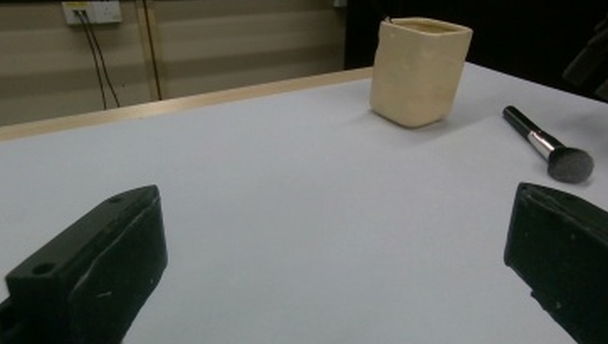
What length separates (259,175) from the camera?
33.0 centimetres

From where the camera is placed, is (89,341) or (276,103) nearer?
(89,341)

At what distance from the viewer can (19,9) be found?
3.642ft

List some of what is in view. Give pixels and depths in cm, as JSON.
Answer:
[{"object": "cup", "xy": [420, 69], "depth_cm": 38.9}, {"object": "brush", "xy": [550, 145], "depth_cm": 37.8}]

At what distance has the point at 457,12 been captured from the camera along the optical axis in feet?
3.904

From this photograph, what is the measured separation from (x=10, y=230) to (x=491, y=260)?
338 millimetres

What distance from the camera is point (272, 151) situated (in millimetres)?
369

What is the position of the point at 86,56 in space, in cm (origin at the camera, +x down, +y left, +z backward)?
(-41.0, 76.9, -127.4)

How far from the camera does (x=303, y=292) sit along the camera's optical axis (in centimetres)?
22.2

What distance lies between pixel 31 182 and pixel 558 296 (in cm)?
36.3

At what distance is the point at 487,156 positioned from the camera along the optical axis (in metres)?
0.384

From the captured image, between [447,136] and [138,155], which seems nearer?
[138,155]

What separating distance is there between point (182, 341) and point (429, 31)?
426 mm

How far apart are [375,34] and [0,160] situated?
129.5cm

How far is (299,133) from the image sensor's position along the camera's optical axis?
40.7 centimetres

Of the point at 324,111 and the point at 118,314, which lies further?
the point at 324,111

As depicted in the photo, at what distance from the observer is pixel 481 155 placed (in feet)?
1.265

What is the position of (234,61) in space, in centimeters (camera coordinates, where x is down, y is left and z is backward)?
(-50.2, 31.6, -165.1)
